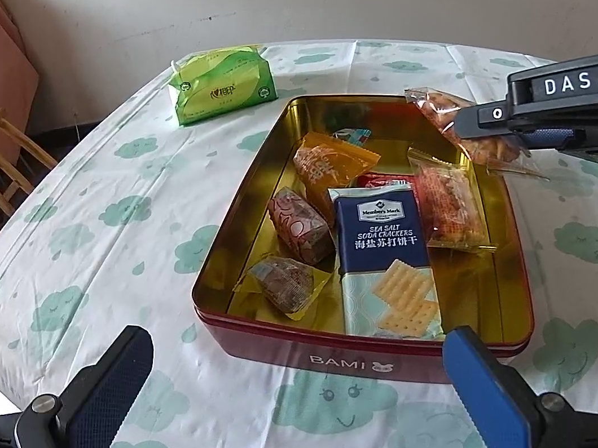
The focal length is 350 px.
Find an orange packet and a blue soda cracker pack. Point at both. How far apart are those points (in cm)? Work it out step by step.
Orange packet: at (327, 162), depth ≈ 26.4 cm
Blue soda cracker pack: at (390, 297), depth ≈ 19.0 cm
Difference in the image plane ≈ 9.5 cm
Depth difference = 26.4 - 19.0 = 7.4 cm
Distance = sqrt(difference in the image plane^2 + depth difference^2) = sqrt(9.5^2 + 7.4^2) = 12.0 cm
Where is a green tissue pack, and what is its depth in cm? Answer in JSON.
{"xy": [230, 79], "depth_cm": 40.5}
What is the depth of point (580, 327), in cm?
16.9
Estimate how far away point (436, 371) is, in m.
0.16
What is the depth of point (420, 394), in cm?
16.9
